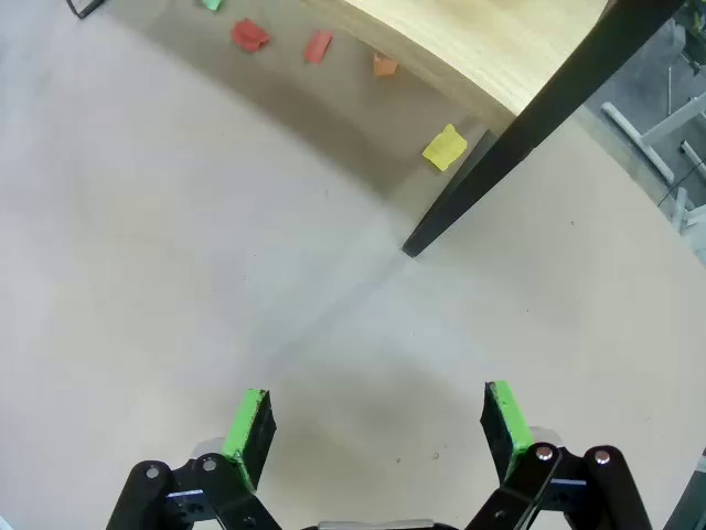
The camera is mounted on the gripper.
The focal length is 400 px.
Q1. the point at (519, 27) vs the point at (280, 125), which is further away
A1. the point at (280, 125)

Q2. distance the point at (374, 177) and the point at (457, 232)
A2. 7.0 cm

Q3. Tell me the distance between the point at (41, 114) and the point at (519, 27).
A3. 36.8 cm

Q4. Could you estimate how far the point at (374, 177) is from the camera?
A4. 27.5 cm

Q5. From the camera, how far is the point at (416, 271)?
A5. 26.6 cm

Q6. how far is it the point at (416, 271) to the point at (327, 157)
A6. 10.1 cm

Q7. Could you estimate how far the point at (41, 114) is from the camera?
A7. 25.5 cm

